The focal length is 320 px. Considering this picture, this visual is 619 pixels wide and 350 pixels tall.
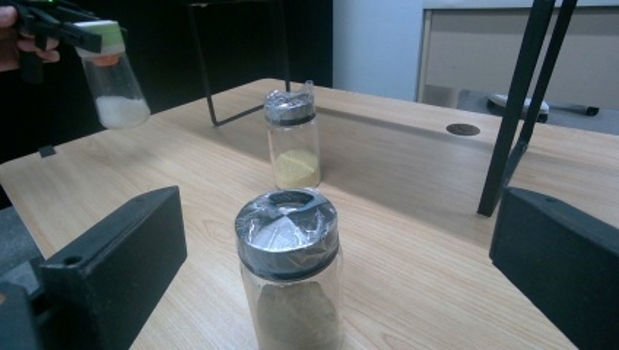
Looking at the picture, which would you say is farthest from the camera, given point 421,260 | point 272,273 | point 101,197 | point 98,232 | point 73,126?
point 73,126

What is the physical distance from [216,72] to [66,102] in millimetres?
618

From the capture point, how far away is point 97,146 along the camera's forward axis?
588 mm

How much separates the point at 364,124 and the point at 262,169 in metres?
0.22

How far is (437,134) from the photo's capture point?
0.52m

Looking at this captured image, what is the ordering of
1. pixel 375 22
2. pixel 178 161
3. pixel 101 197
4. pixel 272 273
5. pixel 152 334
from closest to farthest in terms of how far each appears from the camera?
pixel 272 273, pixel 152 334, pixel 101 197, pixel 178 161, pixel 375 22

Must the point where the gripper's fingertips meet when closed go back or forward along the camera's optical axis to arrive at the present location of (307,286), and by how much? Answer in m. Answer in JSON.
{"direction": "forward", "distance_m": 0.056}

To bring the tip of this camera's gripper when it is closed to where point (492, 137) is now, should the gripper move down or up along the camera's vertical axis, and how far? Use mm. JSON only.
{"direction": "up", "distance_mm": 66}

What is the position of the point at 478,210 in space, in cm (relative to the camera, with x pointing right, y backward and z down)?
(18.0, -33.8, 3.7)

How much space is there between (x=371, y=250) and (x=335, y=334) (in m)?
0.11

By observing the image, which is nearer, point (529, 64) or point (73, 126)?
point (529, 64)

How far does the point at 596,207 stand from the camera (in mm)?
332

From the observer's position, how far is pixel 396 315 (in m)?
0.24

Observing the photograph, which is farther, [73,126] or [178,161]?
[73,126]

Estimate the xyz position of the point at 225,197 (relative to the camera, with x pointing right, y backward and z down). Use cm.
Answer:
(-10.6, -40.5, 2.8)

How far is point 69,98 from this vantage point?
1209 mm

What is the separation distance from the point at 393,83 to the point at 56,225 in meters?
1.84

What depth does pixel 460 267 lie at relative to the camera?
0.904ft

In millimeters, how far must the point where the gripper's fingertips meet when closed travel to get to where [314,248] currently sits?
54

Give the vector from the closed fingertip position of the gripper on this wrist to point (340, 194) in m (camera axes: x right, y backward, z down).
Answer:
(0.030, -0.278, 0.017)

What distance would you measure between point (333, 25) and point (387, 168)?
184.7cm

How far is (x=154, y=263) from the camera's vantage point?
0.08 m

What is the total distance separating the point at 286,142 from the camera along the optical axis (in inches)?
14.43

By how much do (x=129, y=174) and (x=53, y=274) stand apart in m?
0.49

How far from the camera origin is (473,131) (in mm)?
518

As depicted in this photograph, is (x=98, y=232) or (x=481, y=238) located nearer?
(x=98, y=232)

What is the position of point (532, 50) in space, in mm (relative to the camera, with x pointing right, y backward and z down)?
(172, -243, -97)
